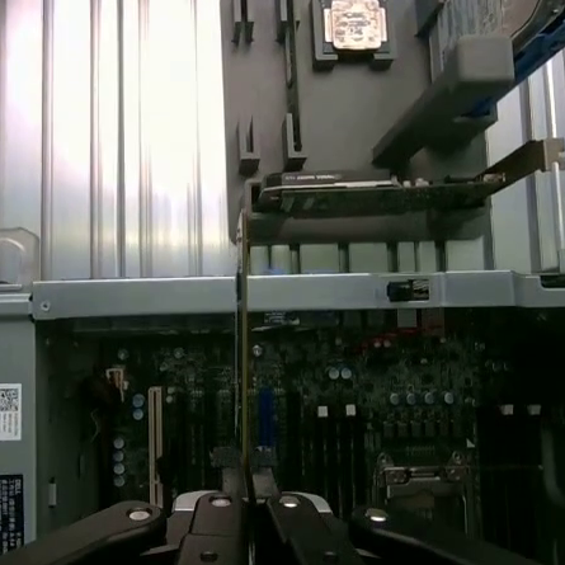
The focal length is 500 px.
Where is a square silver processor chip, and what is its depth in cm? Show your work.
Position in the image: (356, 19)
Endpoints: (330, 25), (385, 25)
Size in the image = 385 - 330 = 55 px
Actual size ~ 4.4 cm
Distance = focal length * actual size / size in the image = 500 * 4.4 / 55 = 40.0 cm
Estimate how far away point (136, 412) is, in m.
0.363
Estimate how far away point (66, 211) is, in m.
0.398
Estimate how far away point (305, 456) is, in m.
0.368
